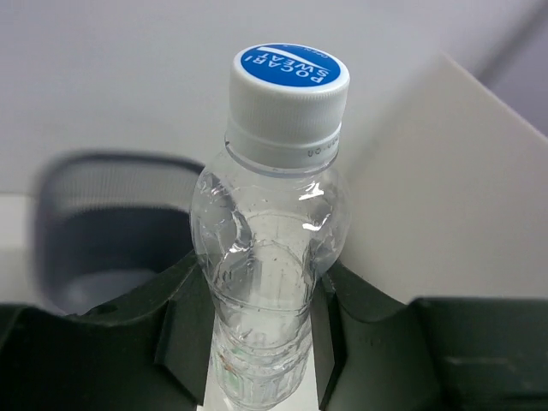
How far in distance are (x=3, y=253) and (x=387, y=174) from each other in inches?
32.71

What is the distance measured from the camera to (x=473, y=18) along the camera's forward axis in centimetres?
67.6

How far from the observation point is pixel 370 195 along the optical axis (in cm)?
90.8

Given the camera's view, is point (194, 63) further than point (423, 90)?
No

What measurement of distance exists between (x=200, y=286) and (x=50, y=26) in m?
0.530

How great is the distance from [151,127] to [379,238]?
0.609 metres

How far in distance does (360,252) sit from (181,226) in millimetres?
537

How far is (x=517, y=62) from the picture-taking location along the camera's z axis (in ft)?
2.469

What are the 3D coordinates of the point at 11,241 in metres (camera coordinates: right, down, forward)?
(-0.479, 0.056, 0.598)

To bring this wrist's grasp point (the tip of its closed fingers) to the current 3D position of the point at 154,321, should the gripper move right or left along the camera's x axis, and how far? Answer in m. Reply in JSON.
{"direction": "left", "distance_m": 0.020}

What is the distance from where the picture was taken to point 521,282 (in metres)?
0.586

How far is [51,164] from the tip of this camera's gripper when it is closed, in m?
0.363

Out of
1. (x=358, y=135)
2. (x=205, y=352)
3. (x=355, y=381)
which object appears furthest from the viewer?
(x=358, y=135)

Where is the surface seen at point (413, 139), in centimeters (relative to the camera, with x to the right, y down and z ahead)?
(32.7, -16.8, 79.5)

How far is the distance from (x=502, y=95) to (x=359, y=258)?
53.2cm

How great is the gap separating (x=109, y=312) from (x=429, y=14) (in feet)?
2.512

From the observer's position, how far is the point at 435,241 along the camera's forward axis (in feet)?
2.412

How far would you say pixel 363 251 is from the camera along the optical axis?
3.035ft

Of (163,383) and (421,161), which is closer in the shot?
(163,383)

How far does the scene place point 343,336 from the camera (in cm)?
7.2

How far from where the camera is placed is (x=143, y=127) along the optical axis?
2.071 ft

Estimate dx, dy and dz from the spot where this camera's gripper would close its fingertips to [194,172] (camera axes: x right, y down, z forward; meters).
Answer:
(-0.121, -0.075, 0.371)

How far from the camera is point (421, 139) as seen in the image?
77.4 cm

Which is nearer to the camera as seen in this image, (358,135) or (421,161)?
(421,161)

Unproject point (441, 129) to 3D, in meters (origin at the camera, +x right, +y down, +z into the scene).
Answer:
(0.363, -0.177, 0.731)

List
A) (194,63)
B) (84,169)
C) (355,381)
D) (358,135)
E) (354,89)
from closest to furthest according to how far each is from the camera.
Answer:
(355,381)
(84,169)
(194,63)
(354,89)
(358,135)

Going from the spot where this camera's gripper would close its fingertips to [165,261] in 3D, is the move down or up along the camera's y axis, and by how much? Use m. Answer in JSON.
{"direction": "down", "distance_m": 0.085}
